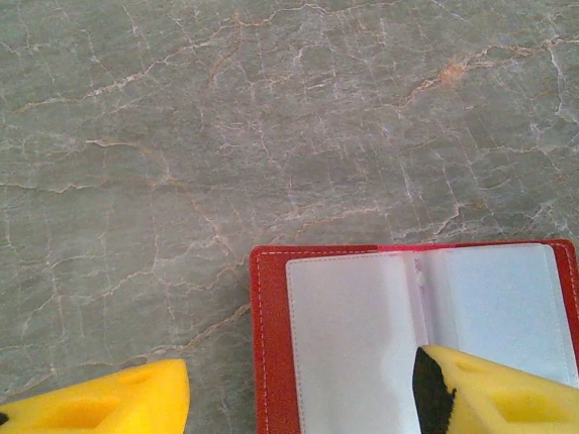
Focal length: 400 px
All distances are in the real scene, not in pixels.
Operator: Please determine how far apart the spot at (28, 71) and the spot at (218, 98) are. Answer in a sentence.
Robot: The distance of the spot at (28, 71) from the spot at (218, 98) is about 8.9 cm.
Operator: What's the as-the-crow-flies distance from the spot at (502, 353) to the spot at (483, 385)? Reply in plain English.
Robot: Straight-line distance, the spot at (502, 353) to the spot at (483, 385): 11.9 cm.
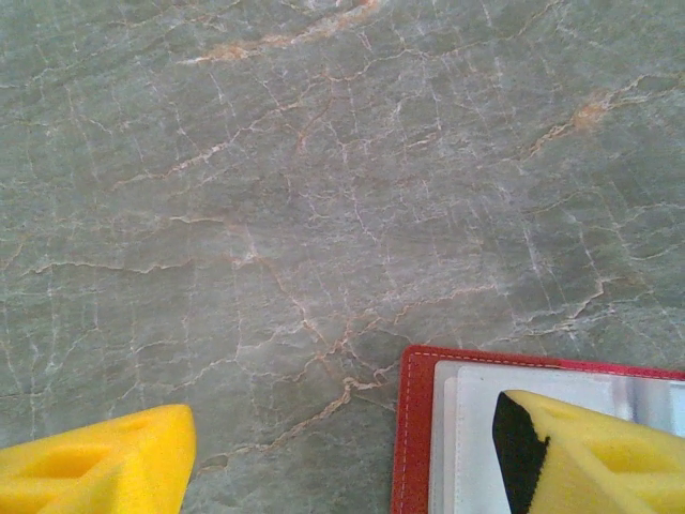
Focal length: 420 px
Operator: Please determine how far apart the spot at (123, 374) and the spot at (378, 268) are. Answer in a sentence.
Robot: The distance of the spot at (123, 374) from the spot at (378, 268) is about 11.3 cm.
Operator: What's the as-the-crow-flies distance from the spot at (169, 119) to the spot at (95, 16)? Reply in plain English.
Robot: Straight-line distance, the spot at (169, 119) to the spot at (95, 16): 7.5 cm.
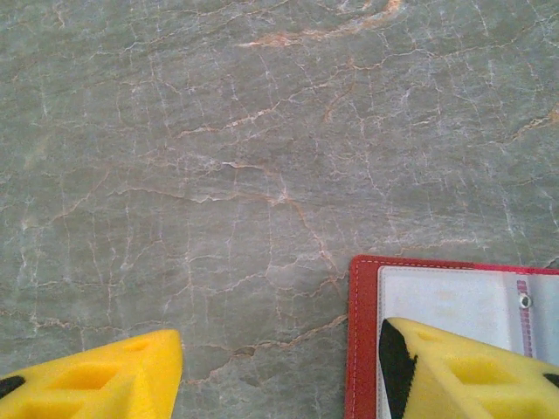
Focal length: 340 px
Operator: Please determine how far apart the spot at (408, 127) and the spot at (178, 272) are. Answer in a sentence.
Robot: The distance of the spot at (408, 127) from the spot at (178, 272) is about 14.8 cm.
Operator: What's the as-the-crow-flies distance from the spot at (56, 186) to the spot at (203, 33)? Reply in plain English.
Robot: Straight-line distance, the spot at (56, 186) to the spot at (203, 33): 13.2 cm.
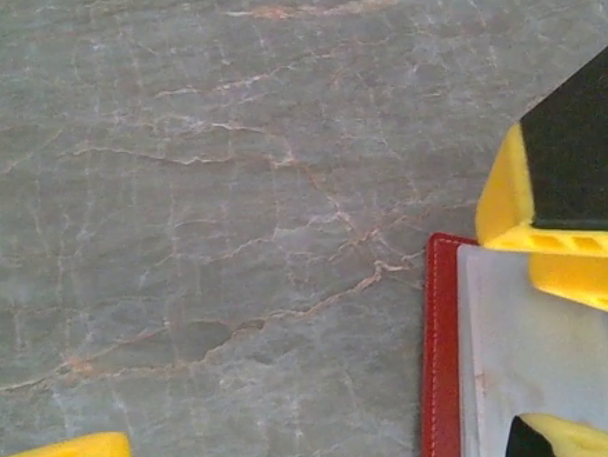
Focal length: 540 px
Operator: Please determine how far apart the spot at (73, 33) and the spot at (91, 135) are. Answer in a sentence.
Robot: The distance of the spot at (73, 33) from the spot at (91, 135) is about 7.0 cm.
Operator: What's the as-the-crow-flies distance from the spot at (597, 192) to the spot at (232, 76)? Reply in plain English.
Robot: Straight-line distance, the spot at (597, 192) to the spot at (232, 76): 19.1 cm.
